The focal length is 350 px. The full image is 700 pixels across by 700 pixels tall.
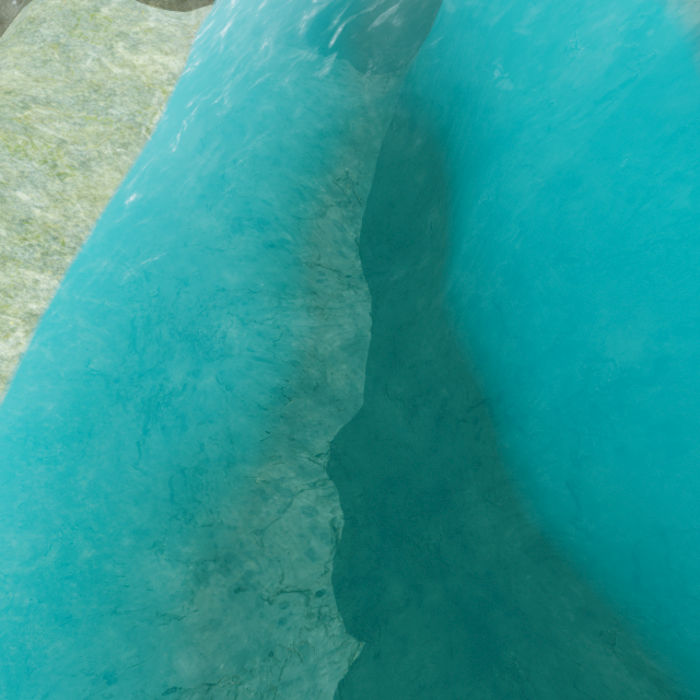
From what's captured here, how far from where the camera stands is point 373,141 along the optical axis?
49.0 feet

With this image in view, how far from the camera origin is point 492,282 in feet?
25.7

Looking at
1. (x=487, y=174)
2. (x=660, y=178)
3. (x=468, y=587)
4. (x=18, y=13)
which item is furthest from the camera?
(x=18, y=13)

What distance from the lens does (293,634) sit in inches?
392

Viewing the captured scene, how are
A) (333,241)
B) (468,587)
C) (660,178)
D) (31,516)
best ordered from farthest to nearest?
(333,241) → (468,587) → (31,516) → (660,178)

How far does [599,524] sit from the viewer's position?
19.7 feet

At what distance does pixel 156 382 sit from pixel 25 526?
482cm

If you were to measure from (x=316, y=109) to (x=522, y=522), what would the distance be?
16.2 m

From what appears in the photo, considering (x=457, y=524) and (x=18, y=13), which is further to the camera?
(x=18, y=13)

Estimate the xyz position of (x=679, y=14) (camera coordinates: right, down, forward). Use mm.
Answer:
(5278, -5365, 5602)

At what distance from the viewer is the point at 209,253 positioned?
1186cm

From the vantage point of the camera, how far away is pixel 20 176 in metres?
11.3

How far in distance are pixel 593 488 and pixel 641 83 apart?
6796mm

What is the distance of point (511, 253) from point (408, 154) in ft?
29.2

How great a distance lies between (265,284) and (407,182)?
23.8 ft

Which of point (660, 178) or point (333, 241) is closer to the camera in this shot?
point (660, 178)

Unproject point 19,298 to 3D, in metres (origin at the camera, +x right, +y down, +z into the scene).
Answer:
(-10.21, -1.60, 10.80)

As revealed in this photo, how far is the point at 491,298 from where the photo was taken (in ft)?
25.8

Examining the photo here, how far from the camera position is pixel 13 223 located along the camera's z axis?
11039 millimetres

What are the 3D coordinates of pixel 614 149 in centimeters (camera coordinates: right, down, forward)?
(451, -343, 598)

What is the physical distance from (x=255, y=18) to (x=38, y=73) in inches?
356

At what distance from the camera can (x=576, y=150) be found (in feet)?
21.3

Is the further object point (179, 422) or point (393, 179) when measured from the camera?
point (393, 179)
